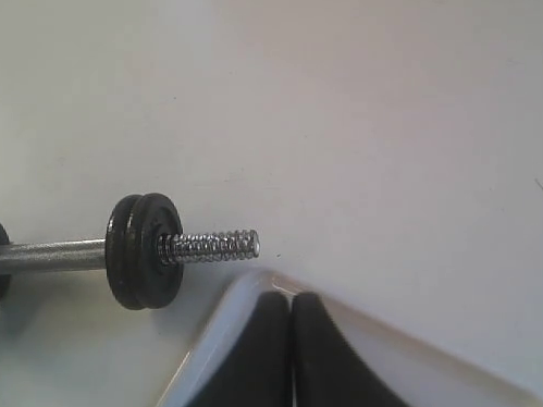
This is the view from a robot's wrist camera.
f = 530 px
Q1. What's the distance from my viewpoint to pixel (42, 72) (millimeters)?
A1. 668

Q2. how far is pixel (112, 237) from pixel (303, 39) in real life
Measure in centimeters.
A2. 35.2

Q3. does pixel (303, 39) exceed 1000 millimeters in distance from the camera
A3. no

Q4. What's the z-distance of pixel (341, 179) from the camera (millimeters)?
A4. 522

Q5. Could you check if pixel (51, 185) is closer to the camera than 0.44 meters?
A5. no

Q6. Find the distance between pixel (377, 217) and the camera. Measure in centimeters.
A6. 49.5

